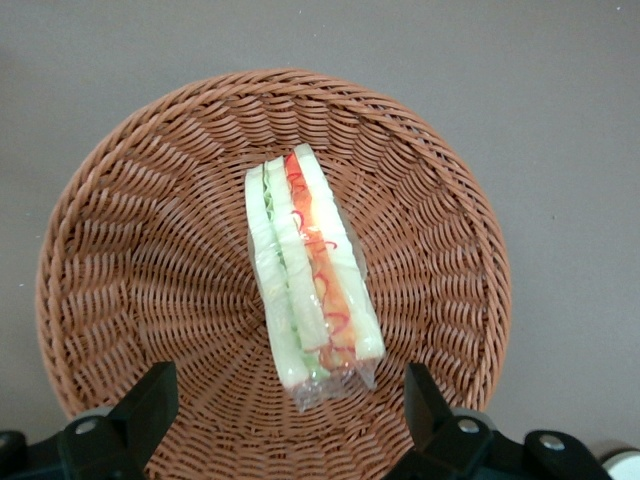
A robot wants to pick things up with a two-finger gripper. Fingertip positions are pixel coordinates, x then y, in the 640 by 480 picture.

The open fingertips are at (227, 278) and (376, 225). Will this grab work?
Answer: Yes

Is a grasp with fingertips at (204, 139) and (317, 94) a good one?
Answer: No

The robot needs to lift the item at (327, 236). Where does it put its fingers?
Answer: [[235, 283], [371, 231]]

